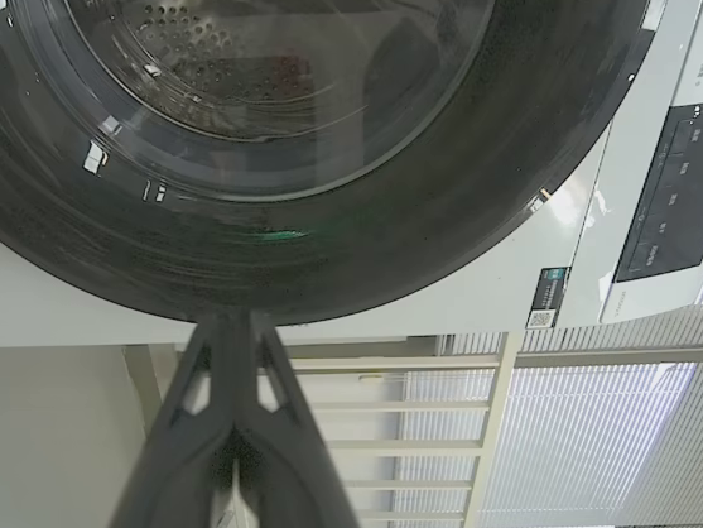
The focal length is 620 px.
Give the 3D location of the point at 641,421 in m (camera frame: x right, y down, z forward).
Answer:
(0.895, 0.488, 2.096)

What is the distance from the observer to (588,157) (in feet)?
1.415

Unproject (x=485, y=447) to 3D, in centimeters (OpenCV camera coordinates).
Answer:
(38.4, 53.7, 191.6)

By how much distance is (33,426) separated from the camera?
986mm

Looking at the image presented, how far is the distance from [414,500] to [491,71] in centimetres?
190.0

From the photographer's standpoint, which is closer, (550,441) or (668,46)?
(668,46)

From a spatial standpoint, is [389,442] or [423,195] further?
[389,442]

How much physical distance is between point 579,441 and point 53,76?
212.0 cm

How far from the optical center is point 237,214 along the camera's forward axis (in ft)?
1.360

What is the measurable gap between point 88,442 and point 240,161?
104.5 cm

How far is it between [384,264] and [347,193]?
0.181 ft

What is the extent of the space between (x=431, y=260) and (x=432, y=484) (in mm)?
1695

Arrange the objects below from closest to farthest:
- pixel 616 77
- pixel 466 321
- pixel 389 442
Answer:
pixel 616 77, pixel 466 321, pixel 389 442

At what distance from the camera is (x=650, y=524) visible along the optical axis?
2.454 meters

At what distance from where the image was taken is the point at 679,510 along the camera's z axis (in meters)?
2.397

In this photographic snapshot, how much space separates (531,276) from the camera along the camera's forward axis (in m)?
0.494

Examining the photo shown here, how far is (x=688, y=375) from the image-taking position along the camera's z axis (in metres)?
1.983

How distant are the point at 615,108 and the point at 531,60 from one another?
57mm

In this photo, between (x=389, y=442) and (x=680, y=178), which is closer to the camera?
(x=680, y=178)

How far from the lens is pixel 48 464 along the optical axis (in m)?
1.048

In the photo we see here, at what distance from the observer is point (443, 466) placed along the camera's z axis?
1.981m

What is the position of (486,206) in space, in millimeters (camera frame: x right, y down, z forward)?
(85, -37, 409)

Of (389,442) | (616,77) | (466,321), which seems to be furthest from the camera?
(389,442)
